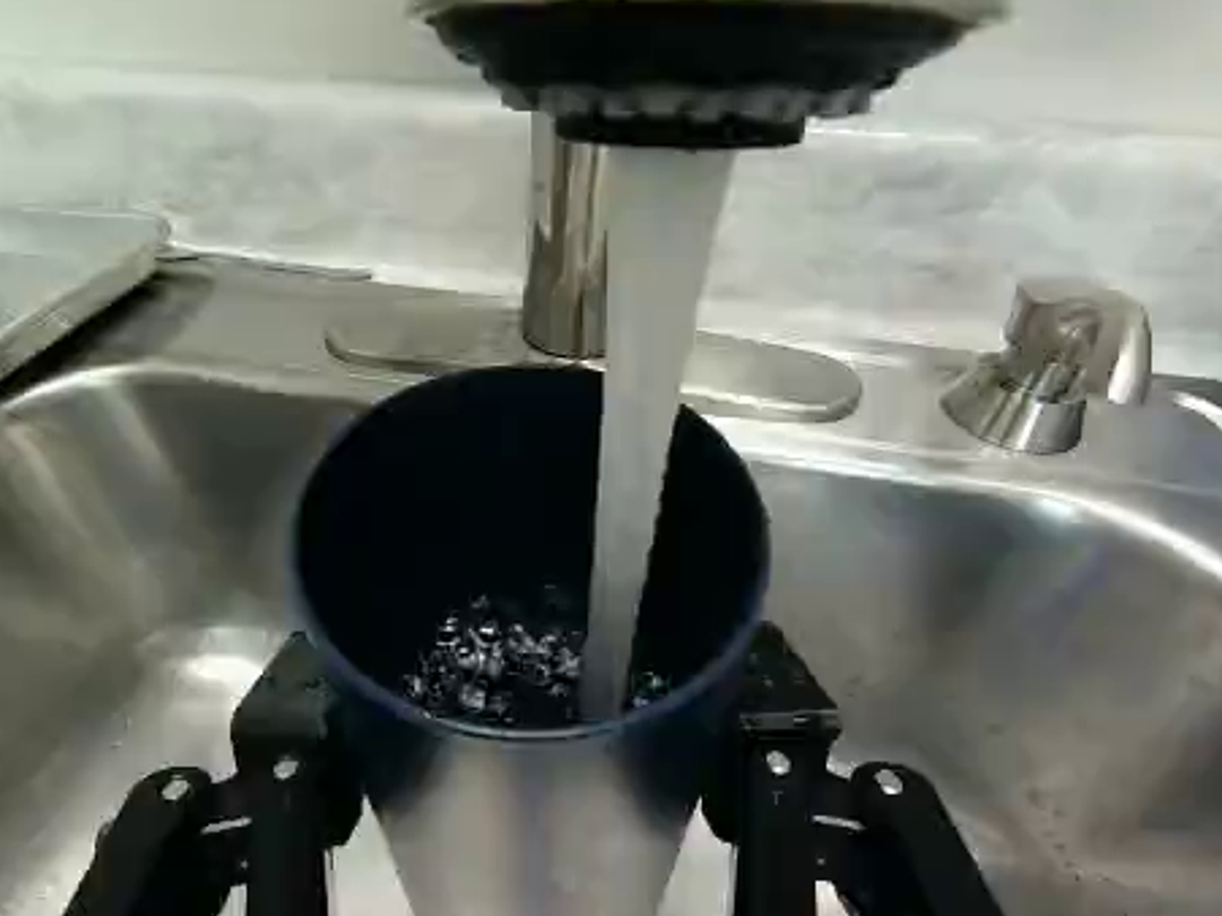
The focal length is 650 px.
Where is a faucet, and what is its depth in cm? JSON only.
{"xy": [1077, 337], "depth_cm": 23.4}
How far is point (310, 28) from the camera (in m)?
0.349
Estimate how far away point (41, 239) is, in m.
0.400
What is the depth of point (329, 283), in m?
0.385
